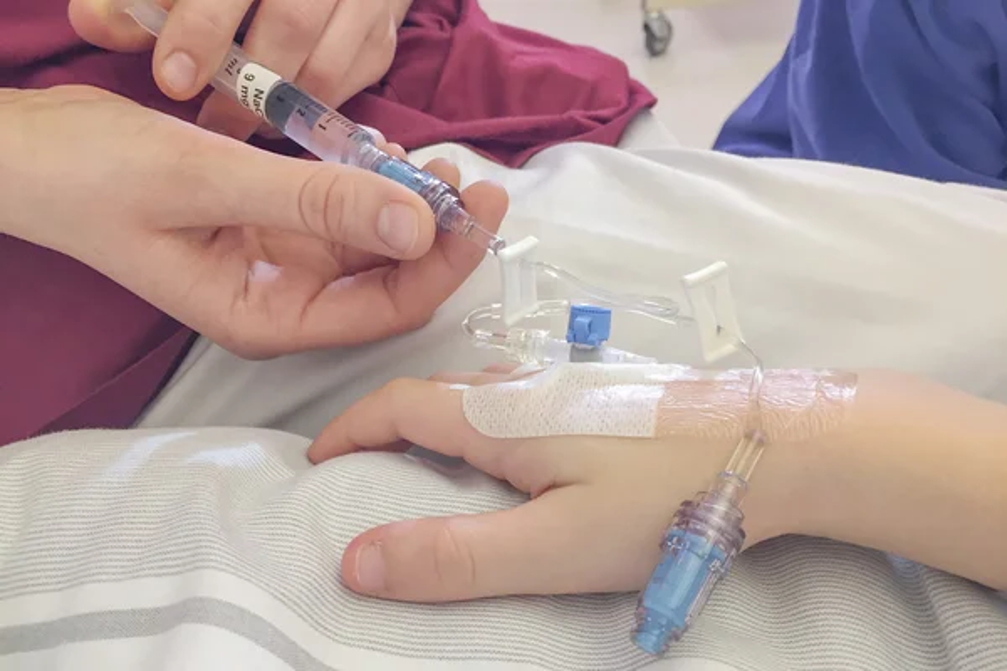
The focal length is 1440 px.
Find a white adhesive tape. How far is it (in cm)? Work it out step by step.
Pixel: (657, 401)
Endpoints: (462, 405), (851, 401)
Span in the image = √((851 − 462)² + (405 − 401)²) = 389 px
Real span ≈ 8.7 cm
Distance from the camera = focal length × real span ÷ span in the image = 1440 × 8.7 ÷ 389 = 32.2 cm
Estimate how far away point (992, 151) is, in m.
0.421
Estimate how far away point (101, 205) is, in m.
0.348
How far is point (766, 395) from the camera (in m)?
0.322
